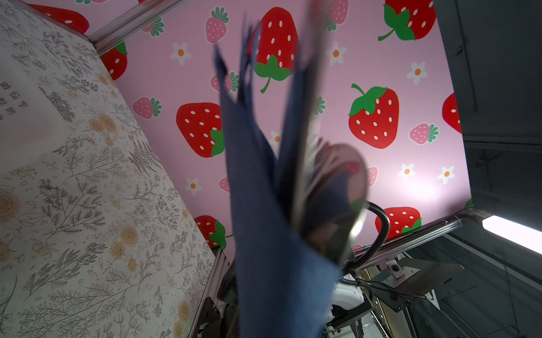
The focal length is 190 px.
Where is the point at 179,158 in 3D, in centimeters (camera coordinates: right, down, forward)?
(-28.9, -6.1, 65.7)

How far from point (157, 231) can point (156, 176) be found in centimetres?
16.5

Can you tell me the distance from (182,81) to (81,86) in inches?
9.96

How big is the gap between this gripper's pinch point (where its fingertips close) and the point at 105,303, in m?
0.34

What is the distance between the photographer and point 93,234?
0.32 metres

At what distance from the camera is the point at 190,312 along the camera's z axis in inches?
17.92

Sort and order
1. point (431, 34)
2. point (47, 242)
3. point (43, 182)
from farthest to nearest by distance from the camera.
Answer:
point (431, 34)
point (43, 182)
point (47, 242)

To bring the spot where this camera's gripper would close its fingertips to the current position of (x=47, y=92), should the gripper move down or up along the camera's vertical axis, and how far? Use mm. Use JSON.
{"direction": "up", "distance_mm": 198}

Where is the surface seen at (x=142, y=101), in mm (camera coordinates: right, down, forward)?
(-396, -233, 620)

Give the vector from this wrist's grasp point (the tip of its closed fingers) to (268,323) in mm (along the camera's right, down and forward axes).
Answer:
(3, -6, -32)

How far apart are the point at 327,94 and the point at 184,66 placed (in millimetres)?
464

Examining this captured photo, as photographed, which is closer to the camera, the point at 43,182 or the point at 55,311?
the point at 55,311

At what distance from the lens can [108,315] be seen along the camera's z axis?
29.1 cm

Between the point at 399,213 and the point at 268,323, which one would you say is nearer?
the point at 268,323

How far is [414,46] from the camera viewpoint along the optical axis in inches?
22.71

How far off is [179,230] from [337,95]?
0.62 m

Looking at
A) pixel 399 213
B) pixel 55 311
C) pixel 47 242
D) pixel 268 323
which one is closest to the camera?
pixel 268 323

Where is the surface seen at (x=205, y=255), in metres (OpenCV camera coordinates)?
(-0.188, 0.241, 0.623)

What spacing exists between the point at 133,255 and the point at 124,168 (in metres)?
0.19

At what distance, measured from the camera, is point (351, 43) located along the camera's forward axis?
57.6 cm

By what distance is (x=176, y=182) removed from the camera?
674 millimetres

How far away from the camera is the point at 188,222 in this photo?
605 mm

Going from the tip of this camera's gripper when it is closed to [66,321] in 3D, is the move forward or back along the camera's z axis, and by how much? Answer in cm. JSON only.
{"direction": "forward", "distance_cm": 14.9}

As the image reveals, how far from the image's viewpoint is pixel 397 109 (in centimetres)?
61.6

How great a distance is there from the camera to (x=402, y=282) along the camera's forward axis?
65.2cm

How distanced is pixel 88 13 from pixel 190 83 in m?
0.27

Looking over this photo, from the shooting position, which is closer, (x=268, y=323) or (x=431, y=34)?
(x=268, y=323)
